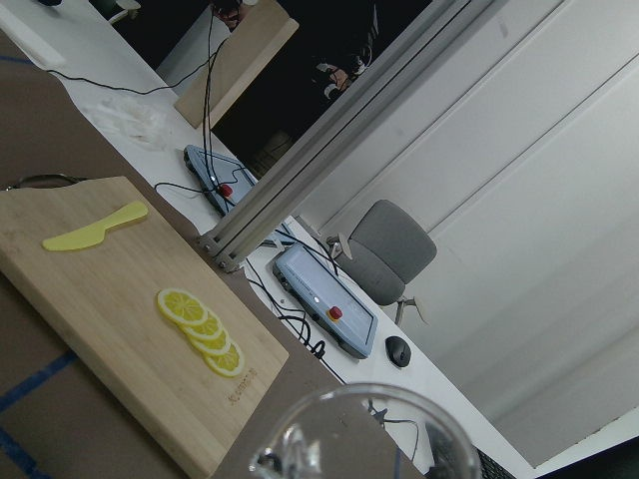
Operator: Which one is closer to the lens, pixel (4, 460) or pixel (197, 205), in this image? Answer in a sentence.
Robot: Of pixel (4, 460) and pixel (197, 205), the shallower in depth is pixel (4, 460).
Operator: Length of the straight line joining pixel (588, 134) and pixel (481, 448) in centimeters? Answer in a sentence.
Robot: Pixel (588, 134) and pixel (481, 448) are 173 centimetres apart.
Operator: Give me the depth of pixel (588, 134). (Unit: centimeters) Answer in a sentence.
Robot: The depth at pixel (588, 134) is 225 centimetres.
Operator: Pixel (492, 459) closer than pixel (306, 331)? Yes or no?
Robot: no
Operator: Depth reading at pixel (601, 192) in centimeters? Answer in a sentence.
Robot: Pixel (601, 192) sits 231 centimetres from the camera.
